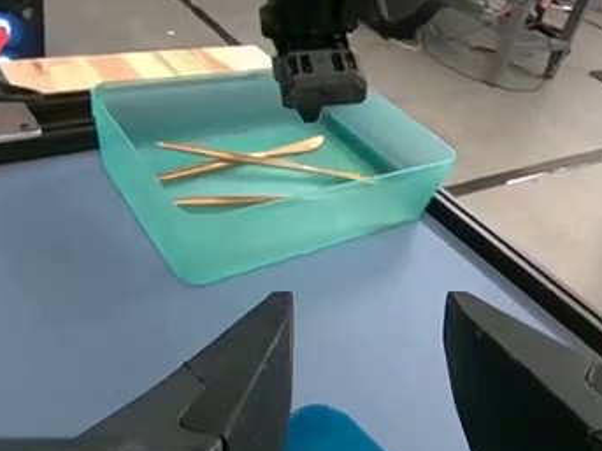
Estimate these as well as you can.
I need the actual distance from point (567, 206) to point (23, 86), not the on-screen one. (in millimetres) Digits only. 2252
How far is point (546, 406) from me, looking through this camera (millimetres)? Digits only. 69
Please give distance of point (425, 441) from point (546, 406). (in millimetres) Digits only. 291
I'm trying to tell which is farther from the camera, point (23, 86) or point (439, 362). point (23, 86)
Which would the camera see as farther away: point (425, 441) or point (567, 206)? point (567, 206)
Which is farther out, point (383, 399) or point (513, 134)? point (513, 134)
